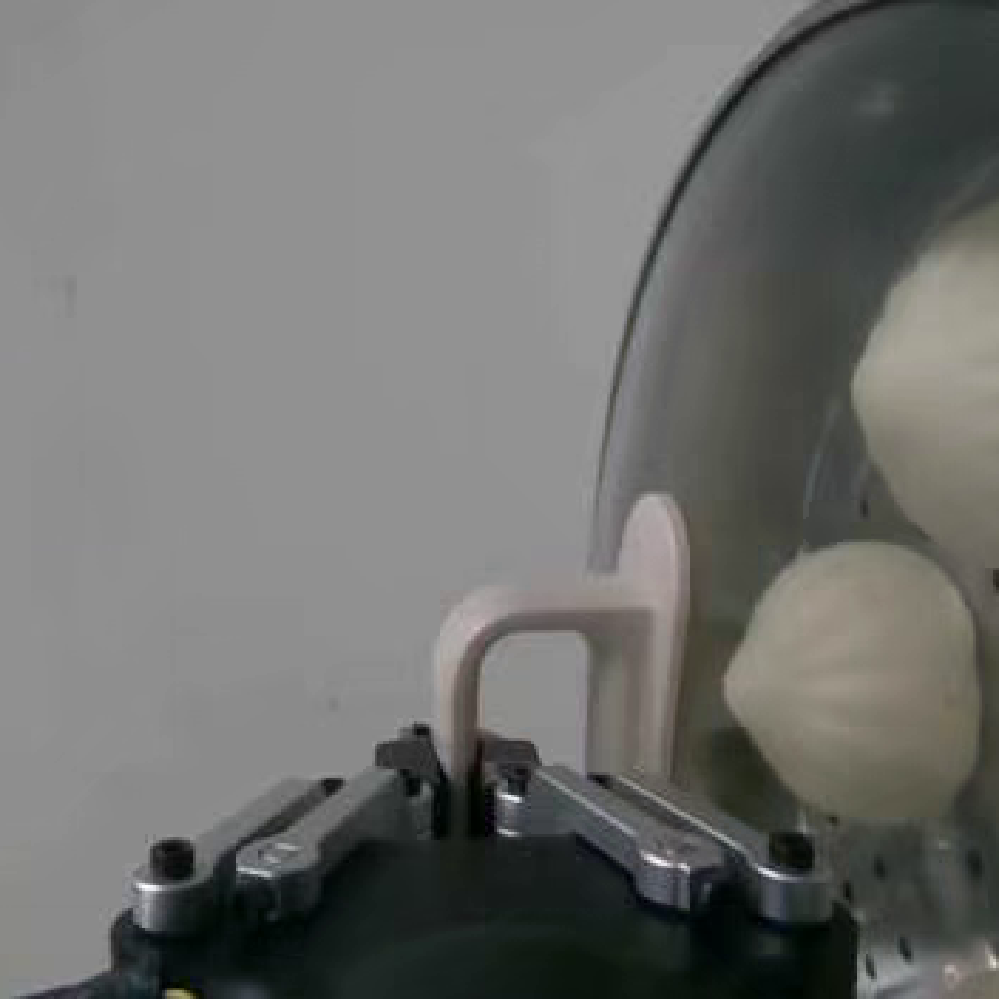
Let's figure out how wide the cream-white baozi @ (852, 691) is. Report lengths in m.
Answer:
0.063
